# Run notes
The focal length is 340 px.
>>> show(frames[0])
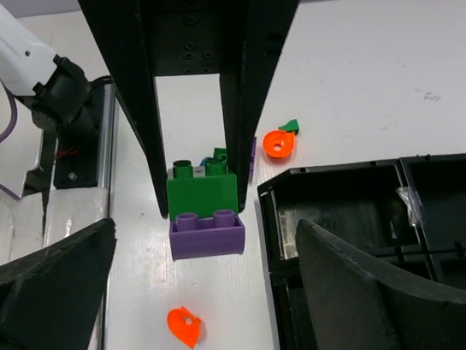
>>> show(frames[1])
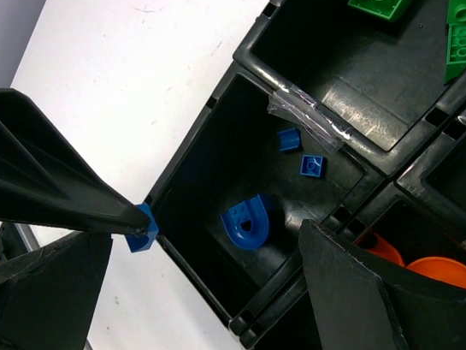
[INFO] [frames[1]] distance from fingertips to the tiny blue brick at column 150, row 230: 0.9 in.
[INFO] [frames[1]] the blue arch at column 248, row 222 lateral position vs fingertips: Right: 1.3 in.
